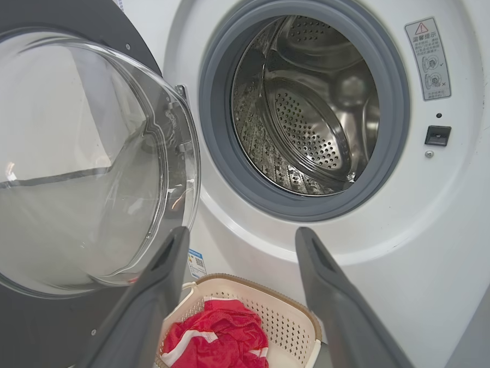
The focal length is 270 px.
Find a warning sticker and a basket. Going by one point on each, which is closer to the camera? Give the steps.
Warning sticker: pixel (422, 29), depth ≈ 26.0 cm
Basket: pixel (291, 323), depth ≈ 50.2 cm
Compare the depths: 26.0 < 50.2
Closer to the camera: warning sticker
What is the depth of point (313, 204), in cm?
44.1
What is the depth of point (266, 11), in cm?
33.2
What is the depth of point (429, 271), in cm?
33.8
